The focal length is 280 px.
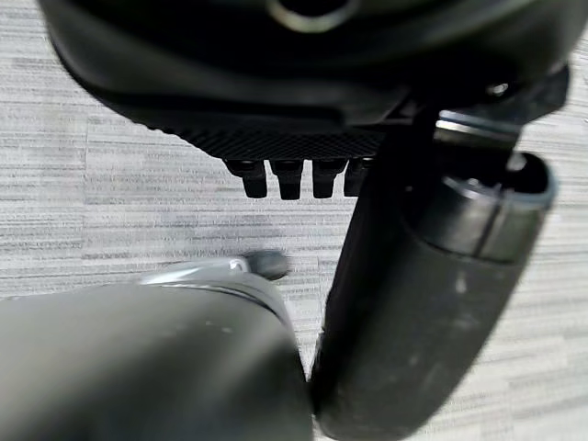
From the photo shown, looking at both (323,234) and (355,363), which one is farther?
(323,234)

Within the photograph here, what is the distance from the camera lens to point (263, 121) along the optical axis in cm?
6.2

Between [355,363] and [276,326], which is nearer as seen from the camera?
[355,363]

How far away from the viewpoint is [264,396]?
0.296 feet

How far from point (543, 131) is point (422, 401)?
1085 mm

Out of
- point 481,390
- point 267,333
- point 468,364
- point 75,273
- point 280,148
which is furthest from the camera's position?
point 481,390

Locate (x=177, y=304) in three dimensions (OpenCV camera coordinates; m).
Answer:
(-0.058, 0.033, 0.127)

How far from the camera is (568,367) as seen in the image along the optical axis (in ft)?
2.390

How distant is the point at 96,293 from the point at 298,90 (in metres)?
0.142

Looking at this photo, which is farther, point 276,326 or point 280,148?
point 276,326

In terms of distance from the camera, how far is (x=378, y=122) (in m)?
0.059

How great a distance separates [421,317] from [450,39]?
47mm

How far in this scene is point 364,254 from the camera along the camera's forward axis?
0.057 metres

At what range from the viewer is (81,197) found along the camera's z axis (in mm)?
552

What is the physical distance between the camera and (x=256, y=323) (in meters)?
0.133

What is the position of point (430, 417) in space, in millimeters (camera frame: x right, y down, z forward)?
(31, 47, 71)

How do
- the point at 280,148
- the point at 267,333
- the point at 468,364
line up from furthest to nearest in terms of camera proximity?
the point at 267,333, the point at 280,148, the point at 468,364

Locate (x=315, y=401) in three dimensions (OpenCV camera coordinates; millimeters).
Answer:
(3, 51, 86)

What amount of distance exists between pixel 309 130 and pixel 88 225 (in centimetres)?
64.4

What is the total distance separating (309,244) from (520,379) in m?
0.631

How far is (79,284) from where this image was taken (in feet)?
1.742

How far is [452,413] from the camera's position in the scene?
649 millimetres

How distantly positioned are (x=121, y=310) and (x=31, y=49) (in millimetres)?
792
